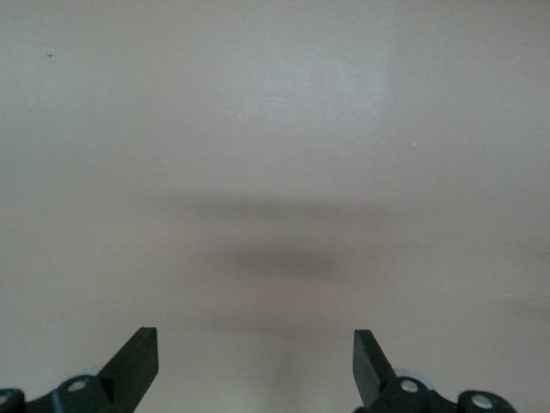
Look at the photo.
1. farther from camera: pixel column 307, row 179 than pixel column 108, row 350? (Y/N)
N
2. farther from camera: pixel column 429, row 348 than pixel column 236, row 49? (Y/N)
Y
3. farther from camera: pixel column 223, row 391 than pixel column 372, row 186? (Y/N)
Y
